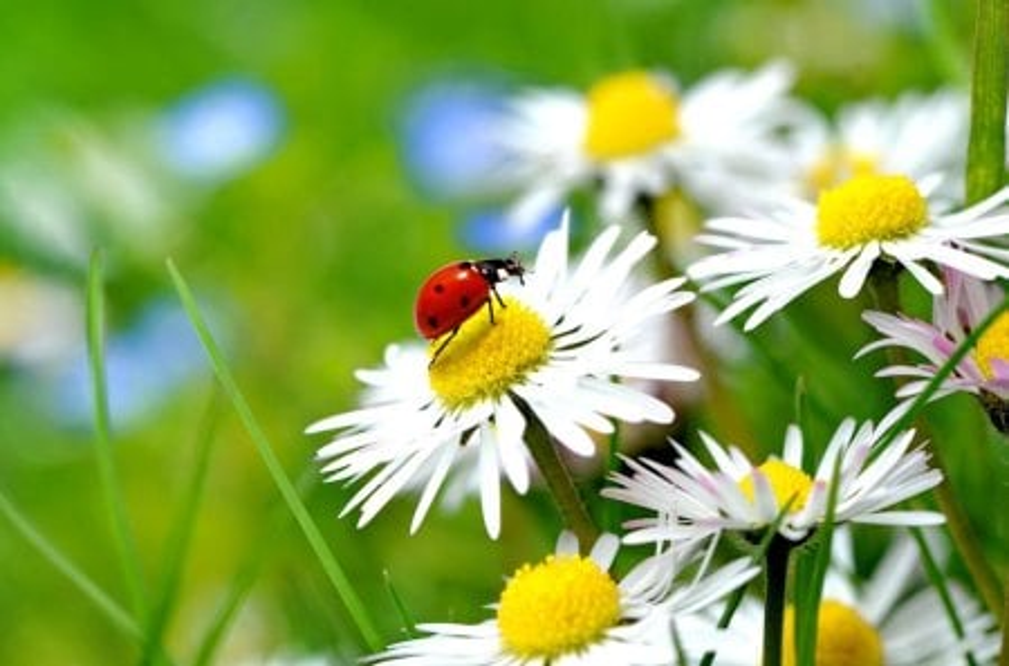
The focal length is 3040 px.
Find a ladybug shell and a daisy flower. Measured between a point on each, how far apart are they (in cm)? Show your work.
Ladybug shell: at (449, 299), depth ≈ 19.2 cm
Daisy flower: at (510, 382), depth ≈ 18.8 cm
Offset across the image ≈ 0.6 cm
Depth offset = 19.2 - 18.8 = 0.4 cm
Distance = sqrt(offset across the image^2 + depth offset^2) = sqrt(0.6^2 + 0.4^2) = 0.7 cm
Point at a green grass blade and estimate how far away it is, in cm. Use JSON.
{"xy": [276, 467], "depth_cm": 19.3}
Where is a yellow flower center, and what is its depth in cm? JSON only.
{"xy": [557, 608], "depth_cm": 17.4}
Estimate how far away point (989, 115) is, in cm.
20.1
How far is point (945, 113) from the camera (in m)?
0.275
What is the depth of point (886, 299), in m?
0.191
